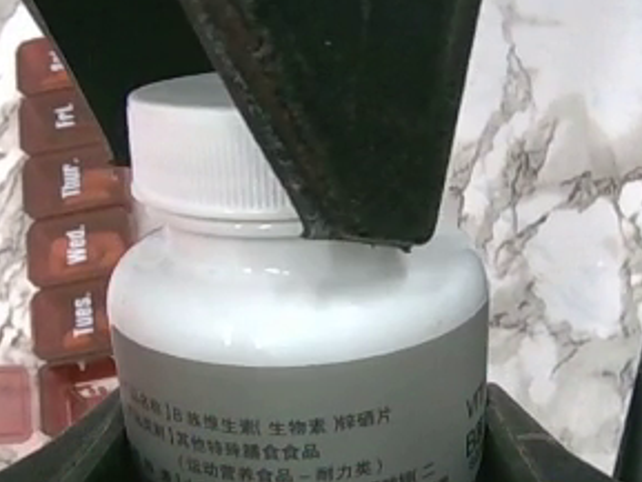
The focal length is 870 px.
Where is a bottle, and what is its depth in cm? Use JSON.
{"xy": [303, 374], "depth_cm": 9.4}
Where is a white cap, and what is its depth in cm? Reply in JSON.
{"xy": [201, 163], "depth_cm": 9.5}
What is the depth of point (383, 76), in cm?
8.6
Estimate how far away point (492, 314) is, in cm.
33.2
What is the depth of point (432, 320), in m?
0.10
